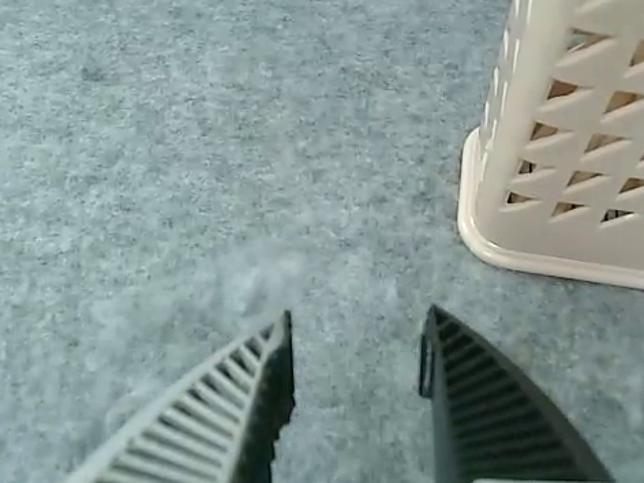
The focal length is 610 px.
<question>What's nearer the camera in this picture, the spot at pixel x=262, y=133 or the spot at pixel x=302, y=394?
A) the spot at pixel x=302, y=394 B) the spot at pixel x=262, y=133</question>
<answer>A) the spot at pixel x=302, y=394</answer>
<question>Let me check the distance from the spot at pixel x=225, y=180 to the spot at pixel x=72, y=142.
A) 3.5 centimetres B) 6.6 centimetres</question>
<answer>B) 6.6 centimetres</answer>
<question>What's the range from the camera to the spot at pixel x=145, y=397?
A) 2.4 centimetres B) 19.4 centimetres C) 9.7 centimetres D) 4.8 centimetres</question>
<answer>B) 19.4 centimetres</answer>
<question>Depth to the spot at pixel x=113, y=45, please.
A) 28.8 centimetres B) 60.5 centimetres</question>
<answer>A) 28.8 centimetres</answer>
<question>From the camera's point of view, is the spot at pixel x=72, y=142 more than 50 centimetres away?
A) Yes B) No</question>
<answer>B) No</answer>
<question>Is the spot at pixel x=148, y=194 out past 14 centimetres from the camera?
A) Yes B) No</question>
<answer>A) Yes</answer>
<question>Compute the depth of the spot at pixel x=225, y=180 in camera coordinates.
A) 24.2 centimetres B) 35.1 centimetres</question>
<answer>A) 24.2 centimetres</answer>
